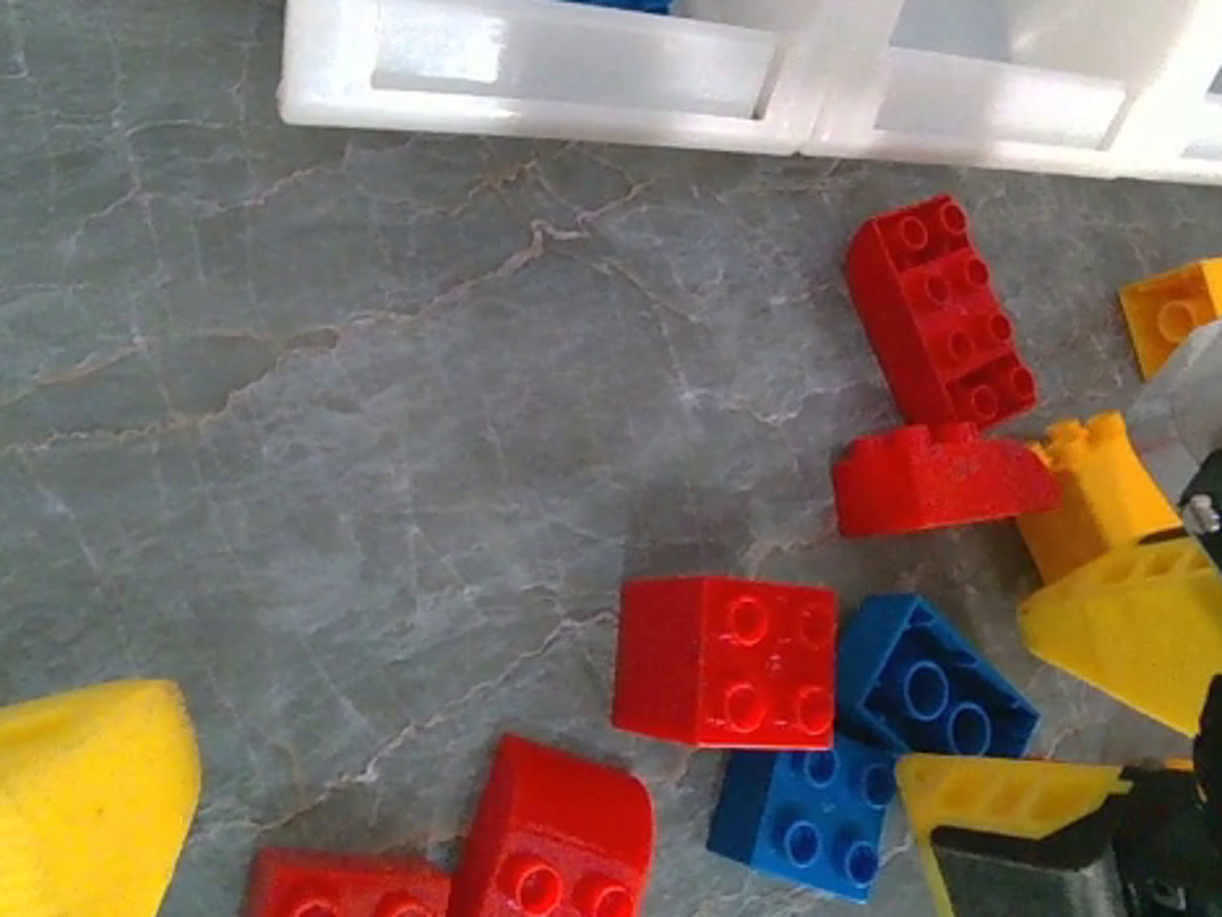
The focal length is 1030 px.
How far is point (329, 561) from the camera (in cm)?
20.4
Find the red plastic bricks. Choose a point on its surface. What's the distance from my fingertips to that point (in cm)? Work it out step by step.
Where the fingertips would meet: pixel (688, 728), depth: about 9.4 cm
Red plastic bricks: pixel (728, 660), depth: about 19.7 cm
Ahead = object depth - fingertip depth = 19.7 - 9.4 = 10.3 cm
Right of the fingertips: about 0.9 cm
Down from the fingertips: about 2.5 cm
Total distance = sqrt(ahead^2 + right^2 + down^2) = sqrt(10.3^2 + 0.9^2 + 2.5^2) = 10.6 cm
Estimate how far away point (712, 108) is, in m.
0.23
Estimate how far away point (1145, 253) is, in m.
0.35
